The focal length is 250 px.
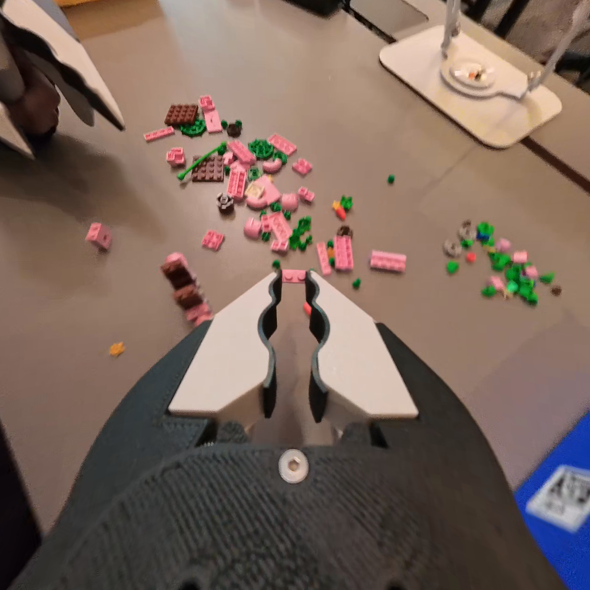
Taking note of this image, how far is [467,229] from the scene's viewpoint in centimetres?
25.2

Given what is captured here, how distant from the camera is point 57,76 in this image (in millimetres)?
192

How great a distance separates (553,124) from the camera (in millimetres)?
329

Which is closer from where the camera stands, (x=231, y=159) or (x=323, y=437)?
(x=323, y=437)

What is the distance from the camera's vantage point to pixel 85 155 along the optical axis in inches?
10.12

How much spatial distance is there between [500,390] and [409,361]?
19.0 centimetres

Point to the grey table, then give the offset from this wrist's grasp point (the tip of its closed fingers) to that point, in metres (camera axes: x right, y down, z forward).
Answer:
(351, 95), offset (0.073, -0.245, 0.170)

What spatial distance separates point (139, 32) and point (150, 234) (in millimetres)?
326

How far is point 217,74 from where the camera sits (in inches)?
12.52

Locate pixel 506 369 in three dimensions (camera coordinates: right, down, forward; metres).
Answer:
(0.178, 0.063, 0.209)

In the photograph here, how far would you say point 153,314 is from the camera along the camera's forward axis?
20.5cm

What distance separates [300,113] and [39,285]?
1.054ft

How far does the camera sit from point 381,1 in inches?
16.22

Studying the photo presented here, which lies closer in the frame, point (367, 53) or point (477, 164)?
point (477, 164)

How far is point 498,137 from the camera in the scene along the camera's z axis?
12.07 inches

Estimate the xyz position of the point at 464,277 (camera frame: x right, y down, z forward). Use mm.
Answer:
(163, -16, 238)

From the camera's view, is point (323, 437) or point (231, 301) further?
point (231, 301)

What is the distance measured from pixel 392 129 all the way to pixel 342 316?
1.031ft
